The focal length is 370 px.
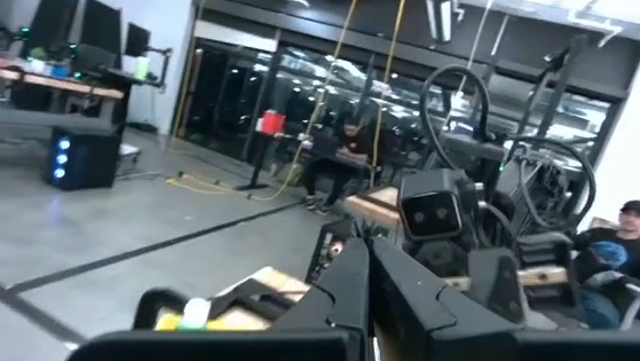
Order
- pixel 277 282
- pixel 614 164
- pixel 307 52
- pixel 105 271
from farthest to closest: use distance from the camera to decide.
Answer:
pixel 307 52, pixel 614 164, pixel 105 271, pixel 277 282

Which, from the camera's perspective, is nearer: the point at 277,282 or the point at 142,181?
the point at 277,282

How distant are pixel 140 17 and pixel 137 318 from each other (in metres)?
5.361

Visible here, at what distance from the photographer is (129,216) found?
302.1 cm

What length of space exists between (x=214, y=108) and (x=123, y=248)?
3362mm

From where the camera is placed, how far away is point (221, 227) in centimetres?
330.8

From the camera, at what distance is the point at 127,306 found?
1923 millimetres

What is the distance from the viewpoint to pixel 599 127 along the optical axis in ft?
13.078

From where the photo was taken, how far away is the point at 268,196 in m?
4.664

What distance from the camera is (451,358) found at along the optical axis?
4.9 centimetres

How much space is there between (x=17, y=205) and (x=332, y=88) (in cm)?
343.2

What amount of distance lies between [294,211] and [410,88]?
2.038m

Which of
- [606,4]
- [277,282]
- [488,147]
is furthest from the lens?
[606,4]

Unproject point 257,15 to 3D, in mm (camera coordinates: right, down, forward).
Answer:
(-858, -2265, 5205)

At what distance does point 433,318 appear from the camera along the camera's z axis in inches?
2.36

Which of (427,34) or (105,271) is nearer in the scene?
(105,271)

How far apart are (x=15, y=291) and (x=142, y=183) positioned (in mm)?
2128

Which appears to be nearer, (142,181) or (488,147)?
(488,147)

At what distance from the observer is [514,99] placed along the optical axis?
4186 millimetres

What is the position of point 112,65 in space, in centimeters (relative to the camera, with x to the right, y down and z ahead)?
(-200.1, -110.6, 370.1)

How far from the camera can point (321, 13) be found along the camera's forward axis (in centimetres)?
487.7

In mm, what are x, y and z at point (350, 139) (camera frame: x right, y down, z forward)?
(372, -485, 4406)

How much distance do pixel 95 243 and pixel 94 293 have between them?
1.985ft
